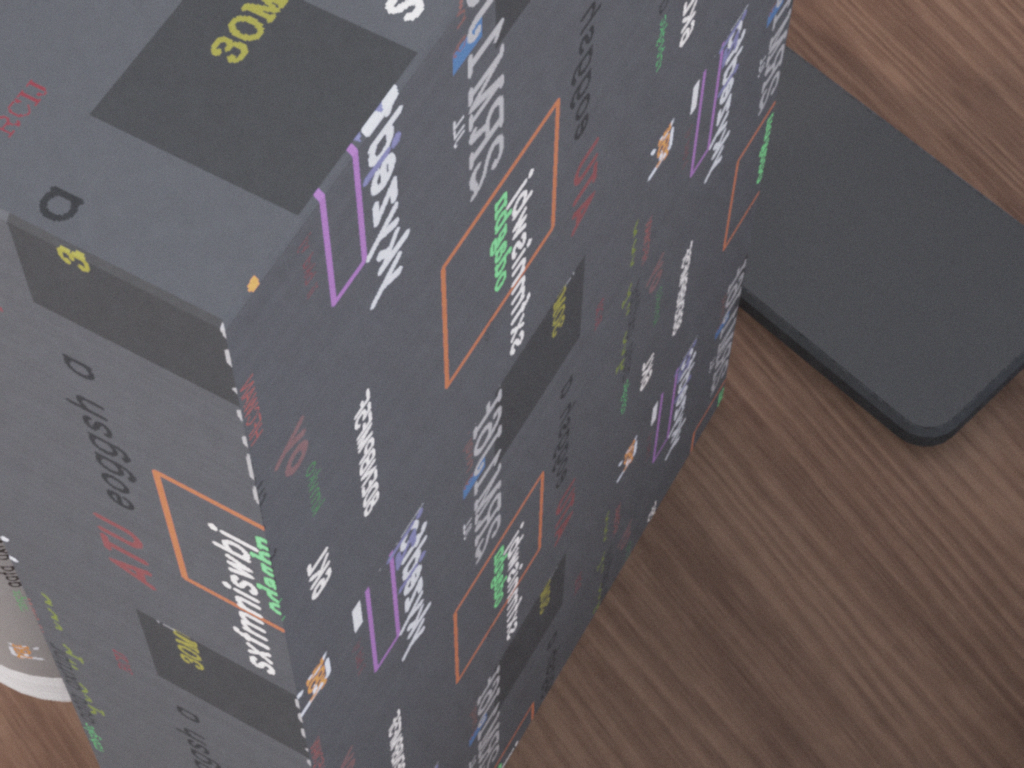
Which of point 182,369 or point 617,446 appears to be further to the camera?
point 617,446

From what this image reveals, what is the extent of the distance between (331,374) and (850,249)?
0.33 m

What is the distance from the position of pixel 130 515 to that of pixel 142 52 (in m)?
0.08

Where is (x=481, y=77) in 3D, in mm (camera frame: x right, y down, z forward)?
(-4, -40, 295)

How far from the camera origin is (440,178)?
299mm

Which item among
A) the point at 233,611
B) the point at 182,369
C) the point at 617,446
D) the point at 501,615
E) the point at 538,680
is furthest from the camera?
the point at 538,680

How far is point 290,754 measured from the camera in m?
0.38

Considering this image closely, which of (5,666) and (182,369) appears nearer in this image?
(182,369)

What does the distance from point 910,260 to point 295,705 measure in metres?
0.30

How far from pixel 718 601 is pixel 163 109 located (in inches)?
12.65

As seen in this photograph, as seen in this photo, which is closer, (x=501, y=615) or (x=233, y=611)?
(x=233, y=611)

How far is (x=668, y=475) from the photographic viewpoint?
56.7 cm

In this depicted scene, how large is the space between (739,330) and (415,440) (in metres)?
0.27

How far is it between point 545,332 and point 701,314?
0.13 metres

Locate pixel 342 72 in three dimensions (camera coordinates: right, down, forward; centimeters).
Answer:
(-2.0, -3.7, 27.1)

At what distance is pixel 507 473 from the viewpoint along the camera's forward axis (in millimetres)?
408

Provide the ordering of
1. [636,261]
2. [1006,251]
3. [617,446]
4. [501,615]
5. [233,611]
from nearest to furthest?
1. [233,611]
2. [636,261]
3. [501,615]
4. [617,446]
5. [1006,251]

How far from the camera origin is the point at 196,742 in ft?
1.31

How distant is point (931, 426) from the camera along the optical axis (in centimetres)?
57.8

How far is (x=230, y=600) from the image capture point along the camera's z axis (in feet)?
1.07

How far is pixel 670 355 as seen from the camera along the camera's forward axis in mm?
499

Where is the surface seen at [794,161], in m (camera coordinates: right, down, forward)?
(0.078, -0.061, 0.620)

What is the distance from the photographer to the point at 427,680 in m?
0.42
